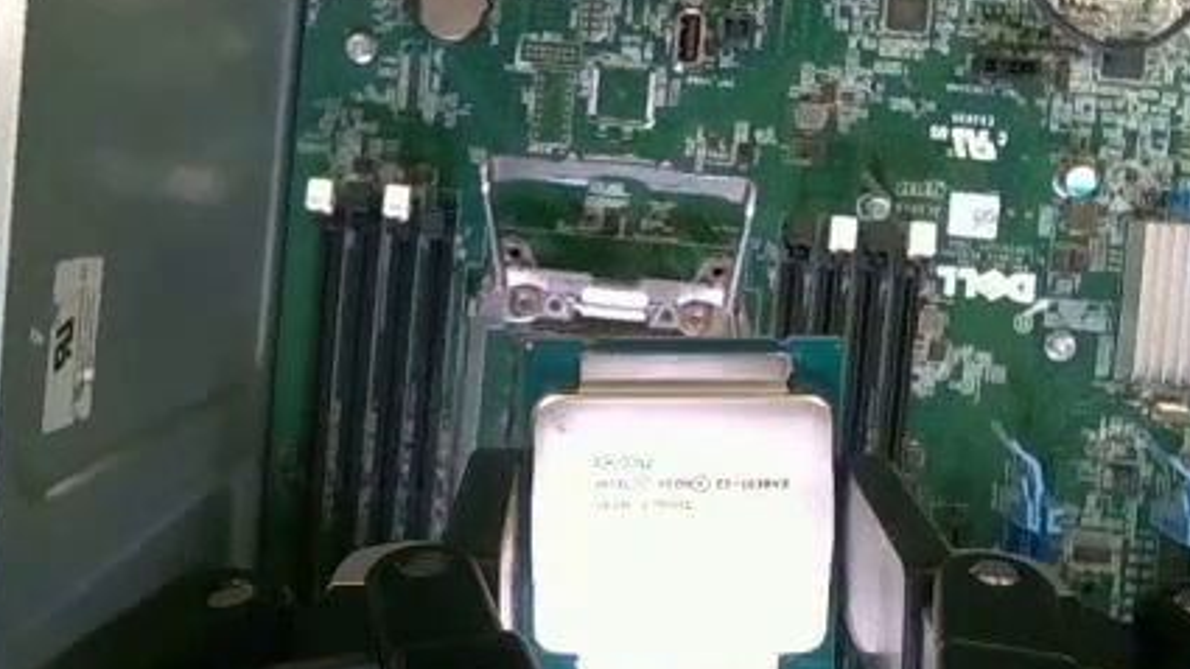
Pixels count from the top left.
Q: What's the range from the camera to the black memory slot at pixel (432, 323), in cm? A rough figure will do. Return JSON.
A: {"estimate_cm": 30}
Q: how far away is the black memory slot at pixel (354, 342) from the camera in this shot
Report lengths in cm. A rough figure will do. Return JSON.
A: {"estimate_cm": 30}
